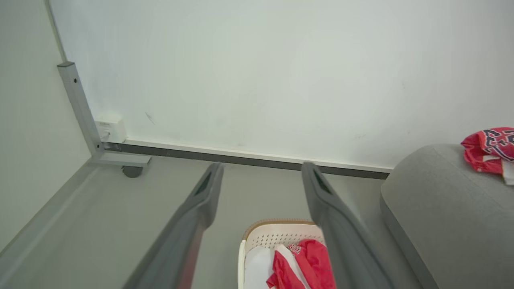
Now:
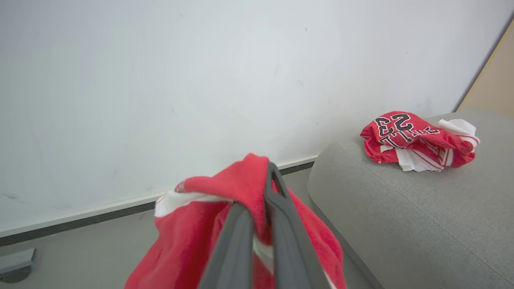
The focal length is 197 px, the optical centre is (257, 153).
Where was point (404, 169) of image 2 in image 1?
[507, 182]
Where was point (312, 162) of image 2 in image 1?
[388, 172]
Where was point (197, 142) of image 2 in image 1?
[289, 115]
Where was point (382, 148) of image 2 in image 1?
[485, 158]
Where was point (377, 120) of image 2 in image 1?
[485, 131]
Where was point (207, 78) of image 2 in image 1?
[318, 60]
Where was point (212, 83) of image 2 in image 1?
[320, 65]
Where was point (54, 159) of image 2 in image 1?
[186, 97]
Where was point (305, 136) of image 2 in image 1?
[391, 143]
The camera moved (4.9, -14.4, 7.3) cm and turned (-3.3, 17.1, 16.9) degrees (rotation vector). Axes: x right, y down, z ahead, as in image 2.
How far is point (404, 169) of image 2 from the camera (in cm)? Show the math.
Same point in image 1: (507, 182)
Lens distortion: too large to triangulate
Depth ≈ 46.5 cm
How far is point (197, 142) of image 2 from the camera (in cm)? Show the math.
Same point in image 1: (289, 115)
Lens distortion: small
Without the rotation = (289, 115) rotated by (3.3, -17.1, -16.9) degrees = (216, 104)
Disparity in y = 104 − 142 = -38 px
Pixels from centre = 104 − 153 = -49 px
Depth = (focal length × move down − pixels from centre × move ahead) ÷ disparity = (197 × (-14.4) − (-49) × 7.3) ÷ (-38) = (-2836.8 − (-357.7)) ÷ (-38) = -2479.1 ÷ (-38) = 65.2 cm
